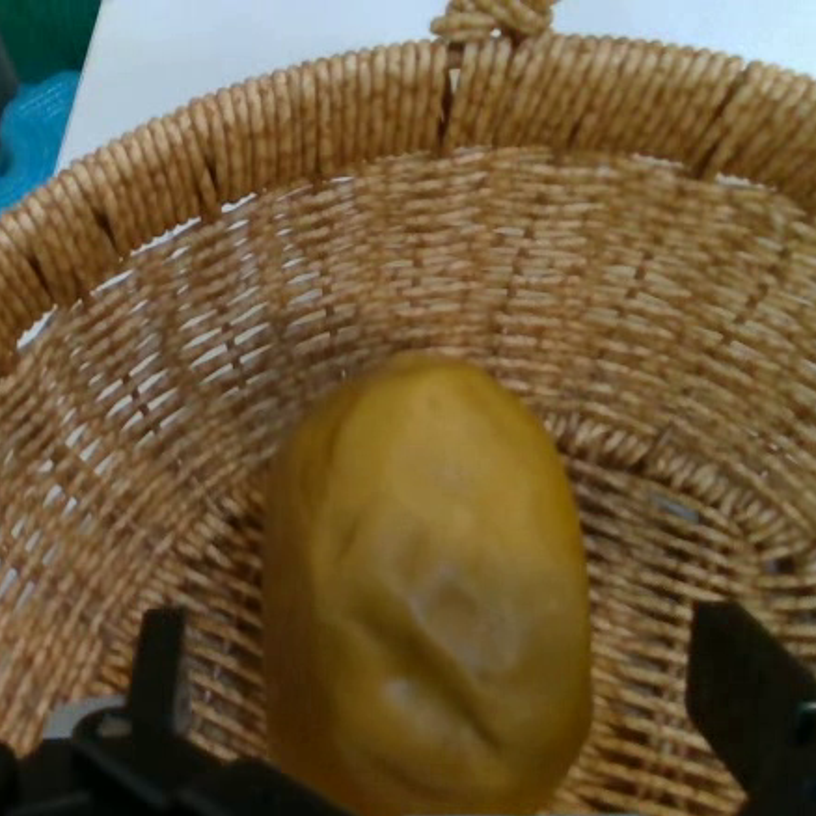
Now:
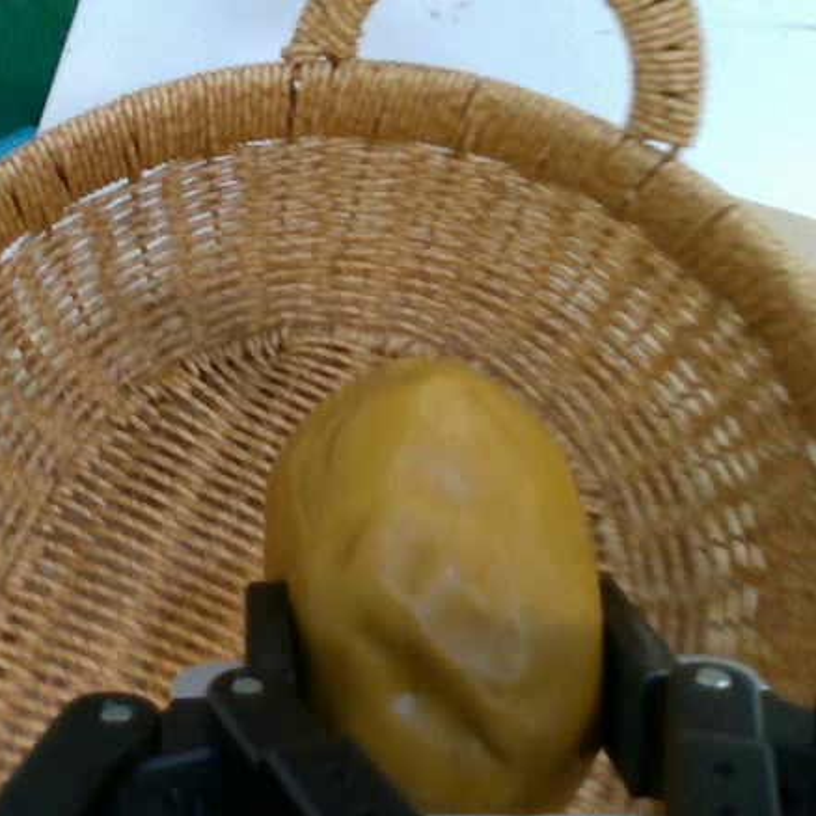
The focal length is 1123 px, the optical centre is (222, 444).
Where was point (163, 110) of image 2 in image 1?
[252, 122]
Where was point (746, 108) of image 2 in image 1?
out of view
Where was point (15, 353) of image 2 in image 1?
[44, 465]
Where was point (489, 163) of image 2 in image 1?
[746, 186]
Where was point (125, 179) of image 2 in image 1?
[196, 219]
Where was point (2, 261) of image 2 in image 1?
[20, 350]
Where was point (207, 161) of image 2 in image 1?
[315, 185]
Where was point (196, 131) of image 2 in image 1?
[301, 148]
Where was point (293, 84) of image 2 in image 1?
[450, 75]
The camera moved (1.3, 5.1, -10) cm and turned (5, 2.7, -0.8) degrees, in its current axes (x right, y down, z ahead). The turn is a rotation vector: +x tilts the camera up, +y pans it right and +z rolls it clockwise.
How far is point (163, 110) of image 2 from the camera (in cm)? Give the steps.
Match in image 1: (252, 122)
Lens distortion: small
Without the rotation = (252, 122) rotated by (-5, -2.7, 0.8) degrees = (203, 226)
Parallax in y = 226 - 110 = 116 px
Pixels from centre = 226 - 444 = -218 px
Depth = (focal length · move down - pixels from centre · move ahead) / parallax = (1123 · 5.1 - (-218) · (-10)) / 116 = (5727.3 - 2180) / 116 = 3547.3 / 116 = 30.6 cm
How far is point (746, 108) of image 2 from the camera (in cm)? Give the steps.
Match in image 1: out of view, so can't triangulate
Depth ≈ 39.3 cm
